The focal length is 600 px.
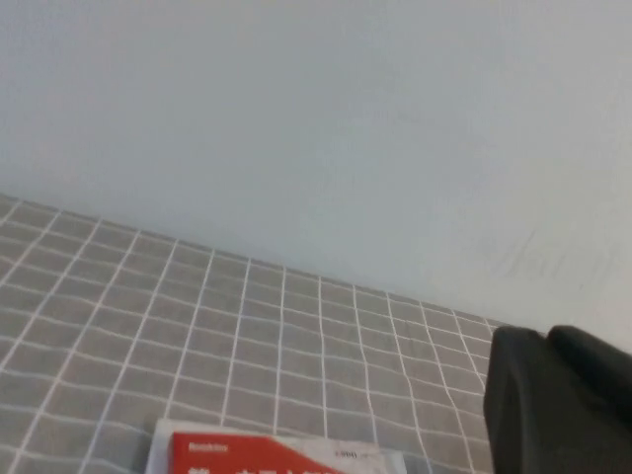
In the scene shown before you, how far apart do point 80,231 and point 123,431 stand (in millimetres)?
327

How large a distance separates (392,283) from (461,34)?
32.6cm

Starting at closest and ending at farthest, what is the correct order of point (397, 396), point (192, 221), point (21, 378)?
point (21, 378) < point (397, 396) < point (192, 221)

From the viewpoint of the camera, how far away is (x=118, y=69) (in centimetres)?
67.1

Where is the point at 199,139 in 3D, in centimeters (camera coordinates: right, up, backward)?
(-13.0, 12.5, -71.0)

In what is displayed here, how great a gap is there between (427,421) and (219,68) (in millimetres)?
436

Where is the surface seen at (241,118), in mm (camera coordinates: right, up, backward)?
(-80, 147, -696)

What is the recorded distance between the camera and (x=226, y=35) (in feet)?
2.134

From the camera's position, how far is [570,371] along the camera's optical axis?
9.8 cm

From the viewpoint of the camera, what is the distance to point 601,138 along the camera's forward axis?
0.705 meters

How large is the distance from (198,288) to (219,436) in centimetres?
25.8

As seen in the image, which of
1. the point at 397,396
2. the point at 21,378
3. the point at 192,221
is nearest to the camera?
the point at 21,378

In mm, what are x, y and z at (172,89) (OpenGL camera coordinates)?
(-156, 177, -681)

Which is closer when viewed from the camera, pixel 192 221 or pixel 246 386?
pixel 246 386

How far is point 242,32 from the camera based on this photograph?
64.8 centimetres

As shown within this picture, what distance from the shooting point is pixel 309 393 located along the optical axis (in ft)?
1.929

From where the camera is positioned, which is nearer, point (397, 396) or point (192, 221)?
point (397, 396)

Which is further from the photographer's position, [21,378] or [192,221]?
[192,221]

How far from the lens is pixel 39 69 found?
0.672 meters

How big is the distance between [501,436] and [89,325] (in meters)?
0.544

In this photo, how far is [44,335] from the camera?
56.1 cm

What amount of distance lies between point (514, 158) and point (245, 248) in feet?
1.155

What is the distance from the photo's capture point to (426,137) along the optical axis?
70.5cm
